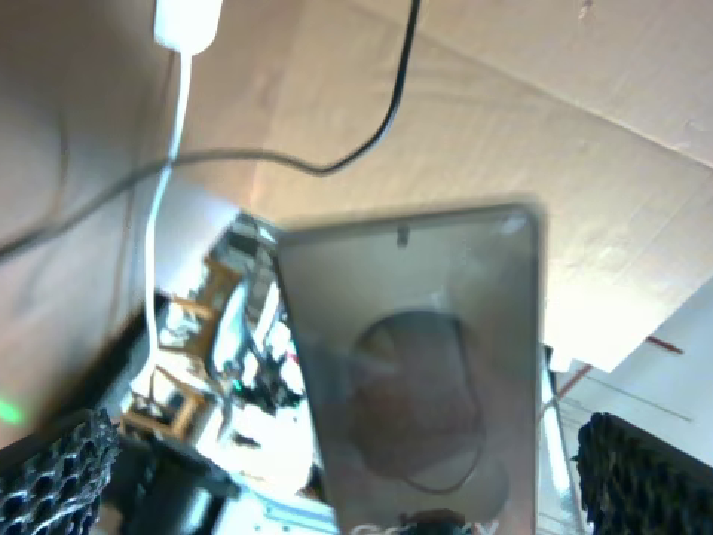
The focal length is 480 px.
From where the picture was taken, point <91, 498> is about 90mm away.
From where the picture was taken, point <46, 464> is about 76mm away.
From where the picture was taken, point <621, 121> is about 710mm away.
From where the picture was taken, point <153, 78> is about 365mm away.
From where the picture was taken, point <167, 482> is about 426mm away.
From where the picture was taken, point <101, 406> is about 465mm away.
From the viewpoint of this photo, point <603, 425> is 90mm away.
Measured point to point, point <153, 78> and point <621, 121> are 649mm apart.
